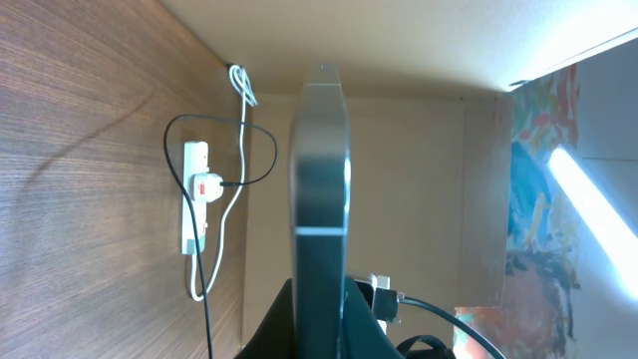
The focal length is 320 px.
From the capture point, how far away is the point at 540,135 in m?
2.312

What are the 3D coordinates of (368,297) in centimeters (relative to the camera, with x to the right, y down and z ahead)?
(3.5, 8.5, 23.2)

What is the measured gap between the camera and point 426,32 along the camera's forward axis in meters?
0.551

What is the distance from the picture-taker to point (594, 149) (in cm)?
225.9

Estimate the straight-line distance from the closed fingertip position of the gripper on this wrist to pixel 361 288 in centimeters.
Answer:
14.7

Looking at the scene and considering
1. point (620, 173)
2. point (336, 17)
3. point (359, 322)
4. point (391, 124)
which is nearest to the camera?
point (359, 322)

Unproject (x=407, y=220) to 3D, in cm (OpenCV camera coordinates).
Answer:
(25.6, 11.9, 94.5)

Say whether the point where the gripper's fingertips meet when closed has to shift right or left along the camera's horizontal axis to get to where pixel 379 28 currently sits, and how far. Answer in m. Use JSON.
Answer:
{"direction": "right", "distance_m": 0.101}

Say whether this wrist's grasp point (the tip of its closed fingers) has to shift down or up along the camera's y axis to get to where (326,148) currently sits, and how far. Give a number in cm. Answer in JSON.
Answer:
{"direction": "up", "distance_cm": 3.9}

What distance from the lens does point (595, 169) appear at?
225.3 centimetres

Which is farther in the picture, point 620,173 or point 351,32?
point 620,173

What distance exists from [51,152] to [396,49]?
564 millimetres

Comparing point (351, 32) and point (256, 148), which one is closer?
point (351, 32)

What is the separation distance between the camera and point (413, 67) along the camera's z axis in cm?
71.3

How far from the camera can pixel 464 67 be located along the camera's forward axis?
0.707 m

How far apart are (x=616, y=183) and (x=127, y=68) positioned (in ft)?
9.697

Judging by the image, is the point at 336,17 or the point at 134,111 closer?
the point at 134,111

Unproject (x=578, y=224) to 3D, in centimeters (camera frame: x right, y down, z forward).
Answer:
(183.6, 31.6, 226.5)

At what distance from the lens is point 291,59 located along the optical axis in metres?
0.697

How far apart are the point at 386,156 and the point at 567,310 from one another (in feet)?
7.405

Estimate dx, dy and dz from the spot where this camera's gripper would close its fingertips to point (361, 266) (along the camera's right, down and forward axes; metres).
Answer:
(0.123, 0.220, 0.852)

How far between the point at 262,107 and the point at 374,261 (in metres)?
0.565

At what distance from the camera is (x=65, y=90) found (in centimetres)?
31.3

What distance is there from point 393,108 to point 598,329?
8.124ft

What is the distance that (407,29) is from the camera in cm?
54.1

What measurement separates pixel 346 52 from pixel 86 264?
549mm

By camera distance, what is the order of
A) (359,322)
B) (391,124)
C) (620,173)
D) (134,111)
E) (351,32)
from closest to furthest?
(359,322) < (134,111) < (351,32) < (391,124) < (620,173)
